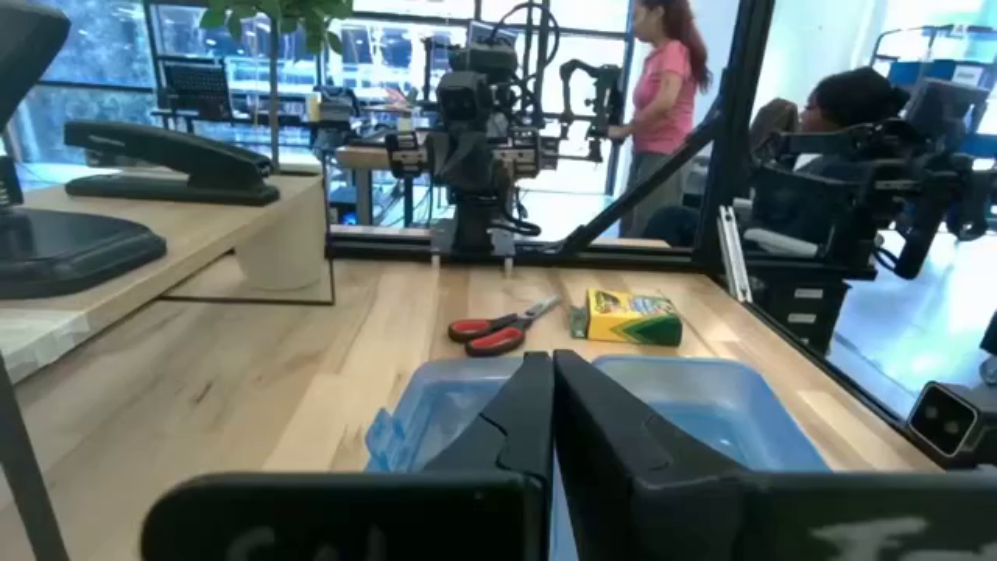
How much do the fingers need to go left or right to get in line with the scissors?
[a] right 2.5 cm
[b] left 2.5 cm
b
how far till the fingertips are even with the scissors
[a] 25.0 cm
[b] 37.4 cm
b
